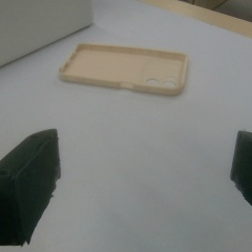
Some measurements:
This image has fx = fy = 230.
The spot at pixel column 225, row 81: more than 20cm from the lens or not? yep
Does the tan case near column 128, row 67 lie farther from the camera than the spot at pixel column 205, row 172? yep
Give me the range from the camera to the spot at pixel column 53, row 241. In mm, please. 174mm
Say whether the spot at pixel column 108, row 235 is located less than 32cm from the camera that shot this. yep
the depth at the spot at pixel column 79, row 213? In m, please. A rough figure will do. 0.19m
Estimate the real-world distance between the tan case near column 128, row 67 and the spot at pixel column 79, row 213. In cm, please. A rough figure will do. 20cm
